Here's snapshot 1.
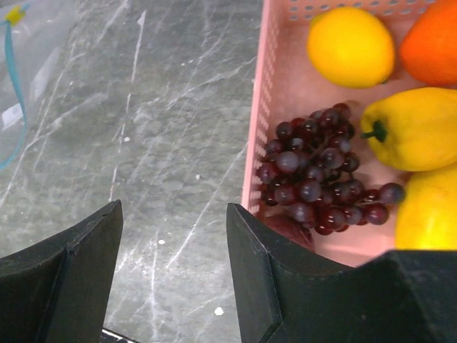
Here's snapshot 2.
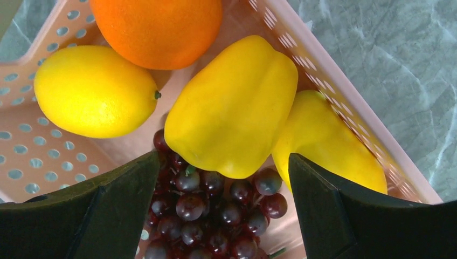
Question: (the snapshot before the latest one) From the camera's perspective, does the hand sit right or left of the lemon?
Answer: Left

